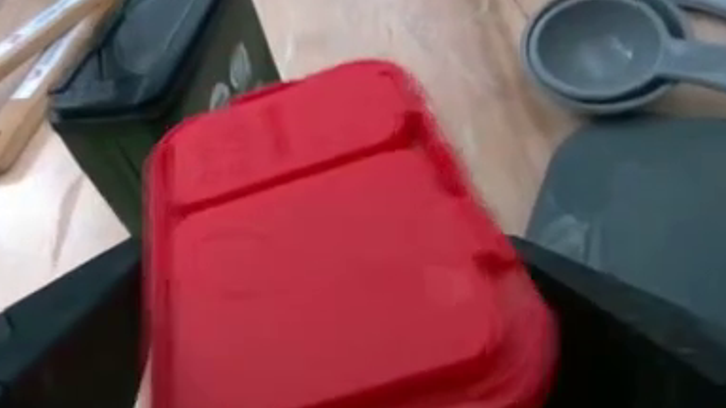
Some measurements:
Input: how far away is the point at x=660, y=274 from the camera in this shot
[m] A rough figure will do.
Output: 0.15 m
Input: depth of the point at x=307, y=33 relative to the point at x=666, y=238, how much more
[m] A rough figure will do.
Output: 0.11 m
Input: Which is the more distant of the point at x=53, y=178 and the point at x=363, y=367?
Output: The point at x=53, y=178
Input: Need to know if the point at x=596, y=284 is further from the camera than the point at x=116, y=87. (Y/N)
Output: N
